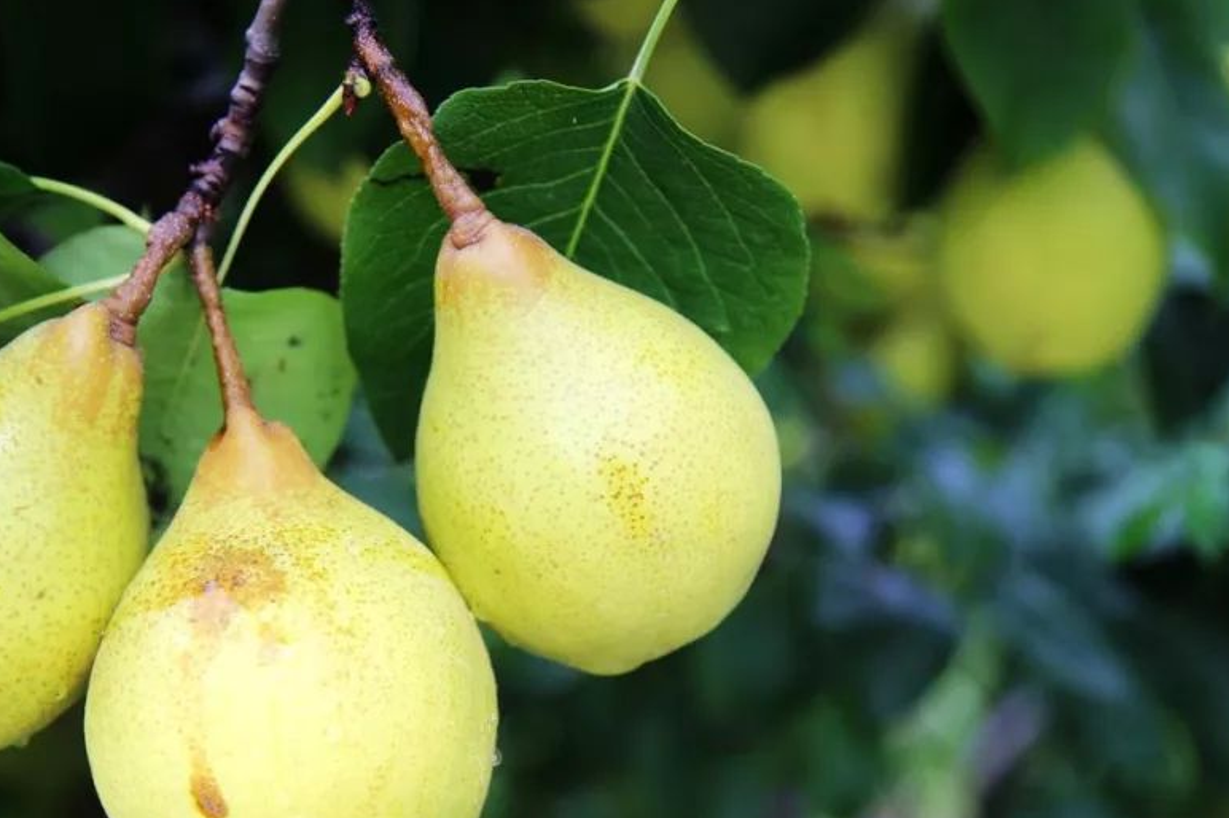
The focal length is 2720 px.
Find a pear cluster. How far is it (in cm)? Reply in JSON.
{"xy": [257, 580], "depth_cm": 43.2}
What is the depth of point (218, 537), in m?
0.443
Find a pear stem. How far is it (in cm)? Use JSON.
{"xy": [401, 96], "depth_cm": 45.5}
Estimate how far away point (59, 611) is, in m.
0.451
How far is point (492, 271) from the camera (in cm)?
46.2
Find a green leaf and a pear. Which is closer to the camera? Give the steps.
Green leaf: pixel (559, 186), depth ≈ 49.3 cm
Pear: pixel (292, 701), depth ≈ 41.9 cm
Compare the depths: 41.9 < 49.3
Closer: pear
